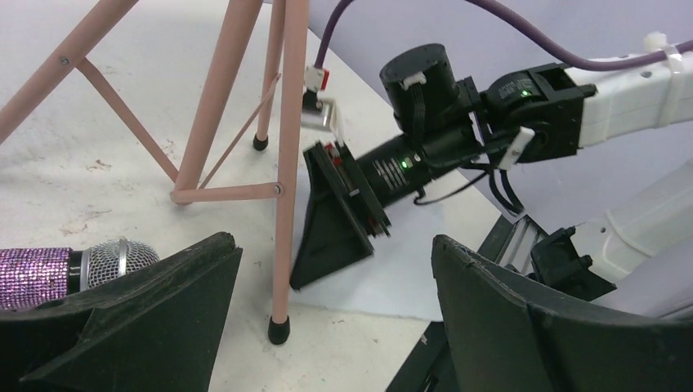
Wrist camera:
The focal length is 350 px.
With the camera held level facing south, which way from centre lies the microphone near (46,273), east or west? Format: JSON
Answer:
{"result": "east"}
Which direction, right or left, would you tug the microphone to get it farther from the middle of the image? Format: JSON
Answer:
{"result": "left"}
